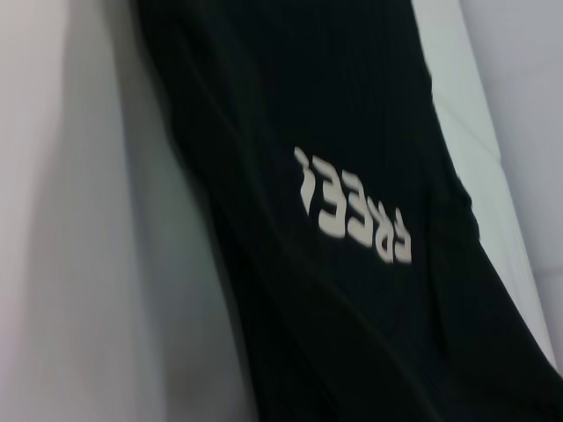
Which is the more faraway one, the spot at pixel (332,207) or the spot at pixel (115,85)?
Between the spot at pixel (332,207) and the spot at pixel (115,85), the more distant from the lens is the spot at pixel (332,207).
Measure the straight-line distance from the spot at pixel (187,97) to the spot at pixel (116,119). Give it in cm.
In the real scene, the spot at pixel (187,97) and the spot at pixel (116,119) are separated by 3.5cm, point to point.
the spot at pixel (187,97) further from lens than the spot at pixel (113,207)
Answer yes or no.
yes
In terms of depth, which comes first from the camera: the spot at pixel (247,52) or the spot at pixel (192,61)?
Between the spot at pixel (247,52) and the spot at pixel (192,61), the lens is nearest to the spot at pixel (192,61).
